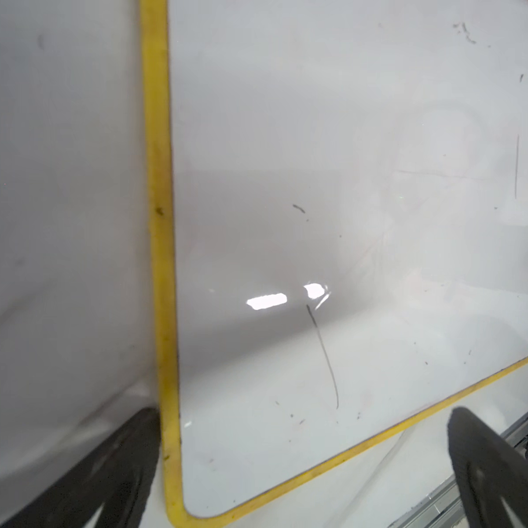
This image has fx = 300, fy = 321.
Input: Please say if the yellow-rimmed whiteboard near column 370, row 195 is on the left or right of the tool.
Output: Going by the photo, right.
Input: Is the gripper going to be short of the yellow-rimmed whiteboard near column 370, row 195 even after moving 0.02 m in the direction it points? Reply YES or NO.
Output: YES
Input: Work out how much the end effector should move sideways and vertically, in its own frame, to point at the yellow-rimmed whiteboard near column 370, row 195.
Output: Move the gripper 0.024 m to the right and 0.057 m up.
